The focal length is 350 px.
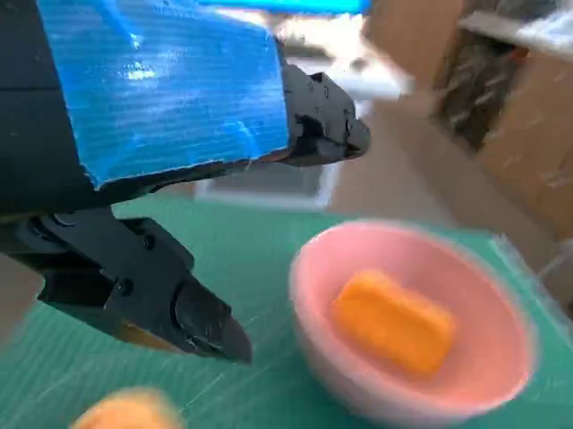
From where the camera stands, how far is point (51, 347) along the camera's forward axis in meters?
0.308

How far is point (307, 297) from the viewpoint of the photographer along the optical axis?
29.3 centimetres

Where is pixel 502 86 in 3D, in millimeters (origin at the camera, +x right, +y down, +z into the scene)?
(1591, -957, 2545)

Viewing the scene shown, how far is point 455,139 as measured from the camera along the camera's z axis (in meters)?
2.964

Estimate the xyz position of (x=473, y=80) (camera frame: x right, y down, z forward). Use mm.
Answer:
(1568, -1137, 2907)

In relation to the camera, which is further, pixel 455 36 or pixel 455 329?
pixel 455 36

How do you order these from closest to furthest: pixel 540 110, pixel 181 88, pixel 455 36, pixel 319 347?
pixel 181 88, pixel 319 347, pixel 540 110, pixel 455 36

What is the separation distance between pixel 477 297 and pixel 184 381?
29.2 cm

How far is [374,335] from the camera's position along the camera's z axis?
33.5 centimetres

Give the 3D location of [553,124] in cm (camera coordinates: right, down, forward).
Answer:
(159.1, -54.7, 206.1)

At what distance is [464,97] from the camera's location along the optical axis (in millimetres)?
2998

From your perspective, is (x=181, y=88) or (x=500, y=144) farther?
(x=500, y=144)

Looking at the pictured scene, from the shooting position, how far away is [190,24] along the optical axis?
0.205 ft

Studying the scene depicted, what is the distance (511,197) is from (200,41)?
265.6 centimetres

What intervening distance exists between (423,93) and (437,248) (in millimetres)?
3654

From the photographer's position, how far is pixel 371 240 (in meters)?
0.369

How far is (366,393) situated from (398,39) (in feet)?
12.824

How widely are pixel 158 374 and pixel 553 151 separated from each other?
2474 mm

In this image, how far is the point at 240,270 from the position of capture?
0.420 meters

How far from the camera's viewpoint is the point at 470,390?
0.952 feet

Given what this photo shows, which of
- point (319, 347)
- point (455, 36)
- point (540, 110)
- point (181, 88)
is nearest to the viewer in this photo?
point (181, 88)

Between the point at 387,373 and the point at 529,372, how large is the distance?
114mm

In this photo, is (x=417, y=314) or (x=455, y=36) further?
(x=455, y=36)
